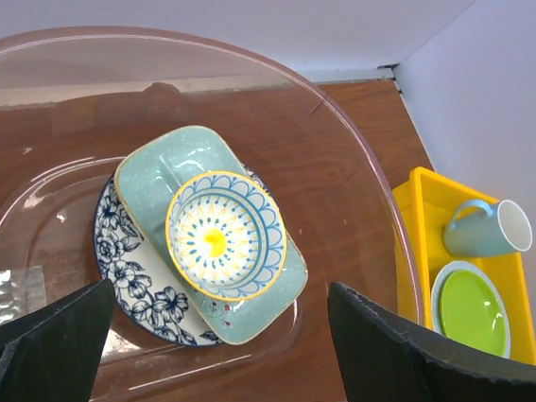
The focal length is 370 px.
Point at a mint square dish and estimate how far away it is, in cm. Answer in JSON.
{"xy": [149, 168], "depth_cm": 36.7}
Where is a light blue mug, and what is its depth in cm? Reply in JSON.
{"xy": [489, 227], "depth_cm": 55.7}
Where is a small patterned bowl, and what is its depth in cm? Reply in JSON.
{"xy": [224, 235], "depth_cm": 38.4}
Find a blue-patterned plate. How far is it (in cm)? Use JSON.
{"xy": [134, 283], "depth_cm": 34.9}
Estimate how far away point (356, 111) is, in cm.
63.7
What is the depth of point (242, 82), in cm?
36.5
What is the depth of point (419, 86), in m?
0.740
